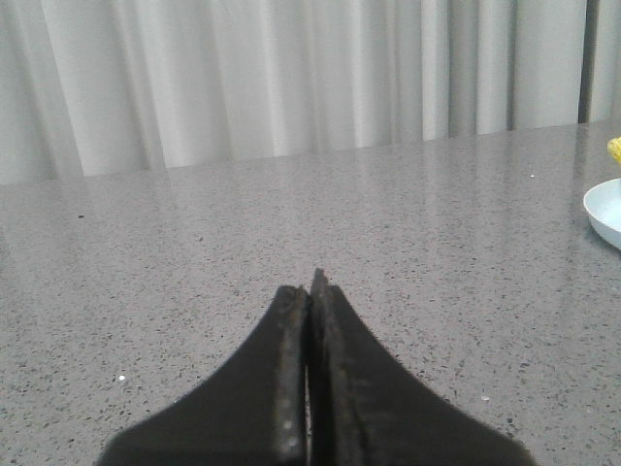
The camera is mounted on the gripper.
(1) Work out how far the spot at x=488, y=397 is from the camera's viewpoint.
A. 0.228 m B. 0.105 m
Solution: A. 0.228 m
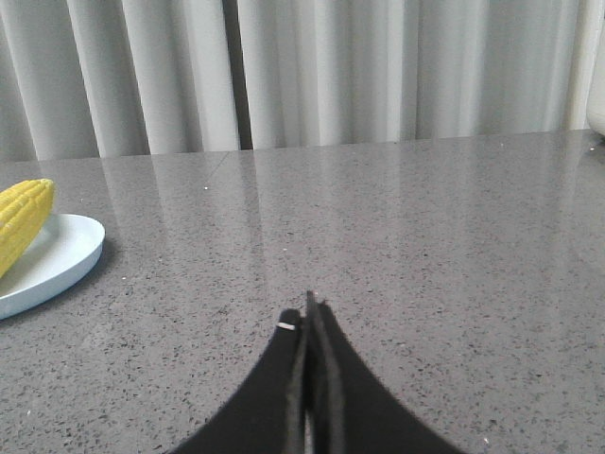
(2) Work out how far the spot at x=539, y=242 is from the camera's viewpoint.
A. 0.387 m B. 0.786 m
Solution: A. 0.387 m
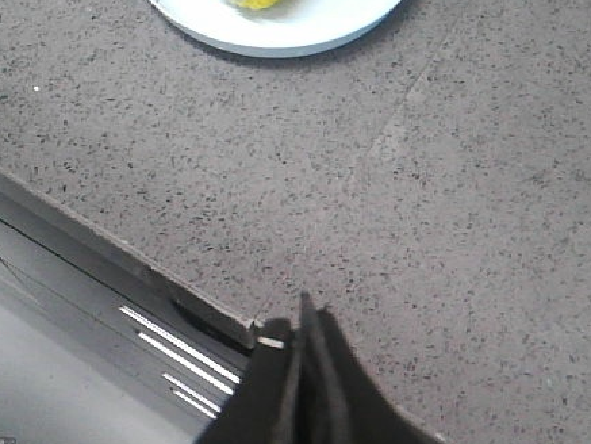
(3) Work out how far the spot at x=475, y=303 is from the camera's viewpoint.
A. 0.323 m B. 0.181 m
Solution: A. 0.323 m
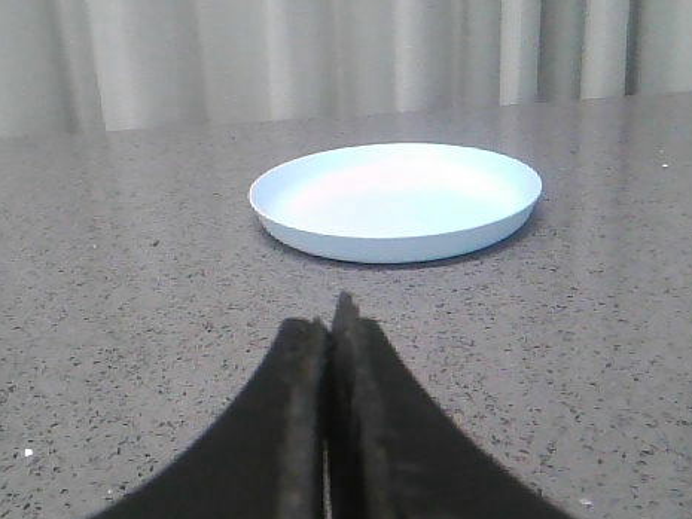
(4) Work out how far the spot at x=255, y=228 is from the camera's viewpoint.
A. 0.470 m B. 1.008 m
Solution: A. 0.470 m
